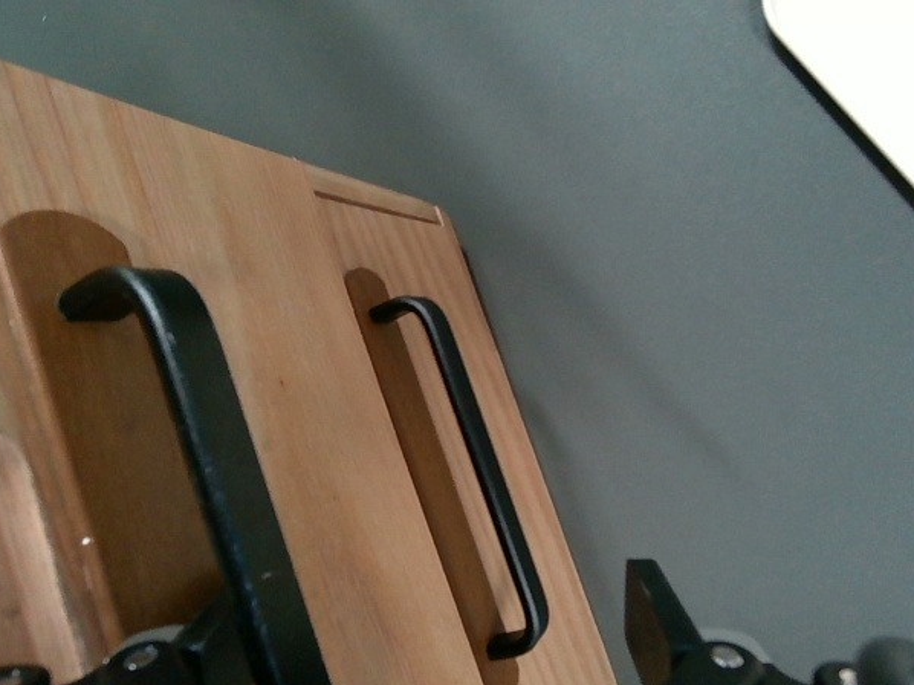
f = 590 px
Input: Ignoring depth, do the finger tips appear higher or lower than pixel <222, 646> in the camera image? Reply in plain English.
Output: In the camera image, the finger tips appear higher than pixel <222, 646>.
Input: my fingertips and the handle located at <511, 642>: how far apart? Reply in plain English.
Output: The handle located at <511, 642> sits 112 millimetres from the gripper's fingertips.
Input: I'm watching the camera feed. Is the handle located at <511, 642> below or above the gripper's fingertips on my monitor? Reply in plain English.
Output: The handle located at <511, 642> appears below the gripper's fingertips in the 2D image.
